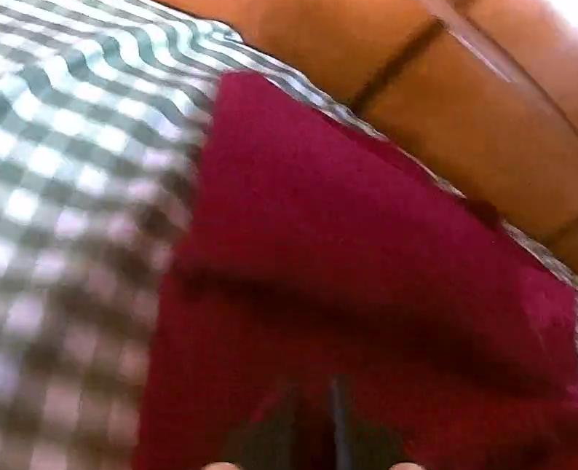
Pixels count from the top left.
<question>What is the distance between the camera and the magenta garment near (369, 243)? (Unit: mm) Answer in a sentence. If it isn't there, say 'null'.</question>
<answer>The camera is 290mm from the magenta garment near (369, 243).</answer>
<question>Give me the range from the camera to the spot at pixel (108, 403). (Unit: mm) Tell me briefly.</question>
<answer>170mm or so.</answer>
<question>quick check: the spot at pixel (400, 309) or the spot at pixel (441, 234) closer to cam? Answer in a sentence.</question>
<answer>The spot at pixel (400, 309) is closer to the camera.</answer>
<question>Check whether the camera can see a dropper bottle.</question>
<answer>No</answer>
